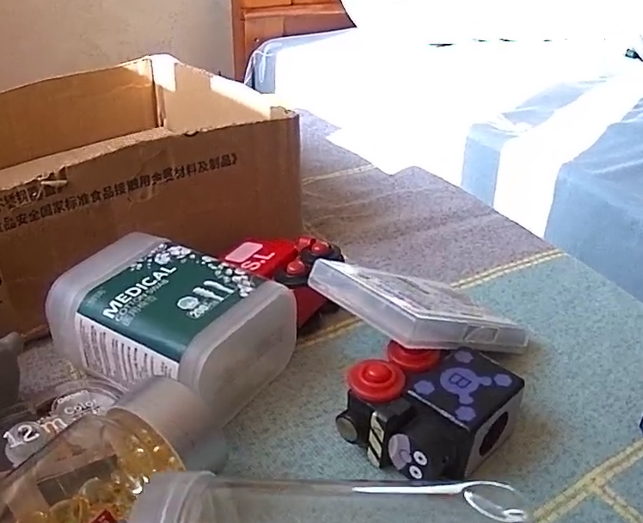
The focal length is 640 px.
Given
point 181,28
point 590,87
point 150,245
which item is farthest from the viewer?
point 181,28

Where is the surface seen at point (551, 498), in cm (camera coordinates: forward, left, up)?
(20.1, -8.1, -8.0)

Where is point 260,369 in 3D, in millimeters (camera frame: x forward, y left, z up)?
(244, 24, -41)

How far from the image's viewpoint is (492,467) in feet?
0.706

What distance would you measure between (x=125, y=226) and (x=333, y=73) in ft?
3.278

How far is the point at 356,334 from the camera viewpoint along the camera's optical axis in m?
0.287

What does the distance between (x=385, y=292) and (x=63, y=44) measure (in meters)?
1.432

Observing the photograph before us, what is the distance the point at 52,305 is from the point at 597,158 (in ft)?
2.464

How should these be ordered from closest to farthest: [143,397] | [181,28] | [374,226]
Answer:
[143,397] < [374,226] < [181,28]

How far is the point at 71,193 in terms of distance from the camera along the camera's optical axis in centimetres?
26.3

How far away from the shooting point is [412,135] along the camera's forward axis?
3.358 feet

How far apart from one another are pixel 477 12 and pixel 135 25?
837mm

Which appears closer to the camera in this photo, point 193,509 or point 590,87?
point 193,509

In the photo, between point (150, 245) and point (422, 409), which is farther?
point (150, 245)

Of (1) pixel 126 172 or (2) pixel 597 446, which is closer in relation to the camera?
(2) pixel 597 446

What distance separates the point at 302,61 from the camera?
4.279ft

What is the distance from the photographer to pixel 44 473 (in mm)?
162

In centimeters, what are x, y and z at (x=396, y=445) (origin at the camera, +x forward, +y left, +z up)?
(20.5, -2.5, -6.0)

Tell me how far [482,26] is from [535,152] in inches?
32.81

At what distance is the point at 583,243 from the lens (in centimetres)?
74.1

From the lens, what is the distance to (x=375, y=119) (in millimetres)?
1108

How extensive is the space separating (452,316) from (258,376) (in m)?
0.077

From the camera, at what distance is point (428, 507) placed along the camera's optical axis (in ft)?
0.416
